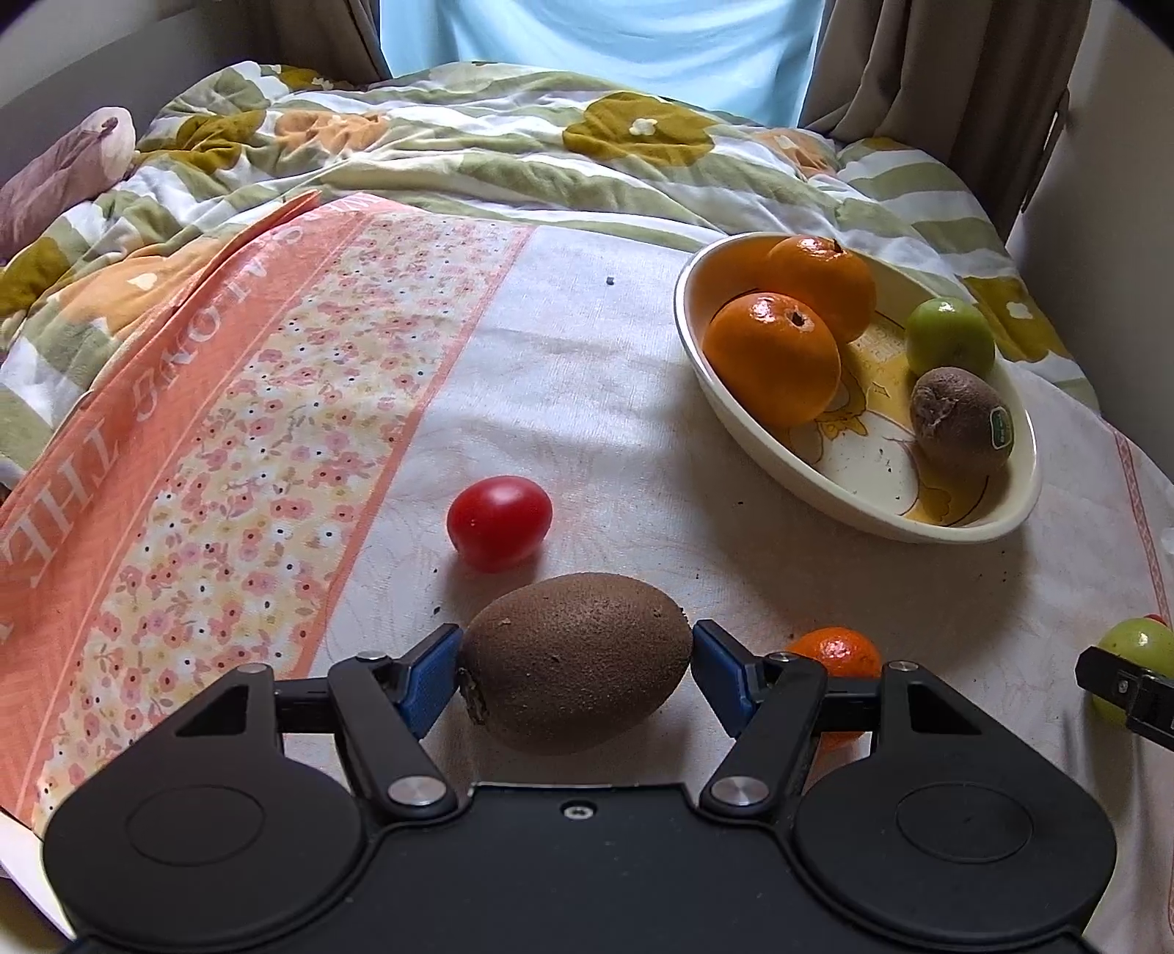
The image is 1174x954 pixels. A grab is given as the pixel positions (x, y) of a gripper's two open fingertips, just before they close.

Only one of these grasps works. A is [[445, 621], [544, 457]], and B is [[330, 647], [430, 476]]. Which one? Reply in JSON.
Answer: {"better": "A", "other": "misses"}

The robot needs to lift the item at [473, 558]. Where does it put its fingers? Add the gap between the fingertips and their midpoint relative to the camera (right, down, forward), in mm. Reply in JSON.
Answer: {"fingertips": [[403, 564], [597, 501]], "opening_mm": 71, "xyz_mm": [-26, 8, 186]}

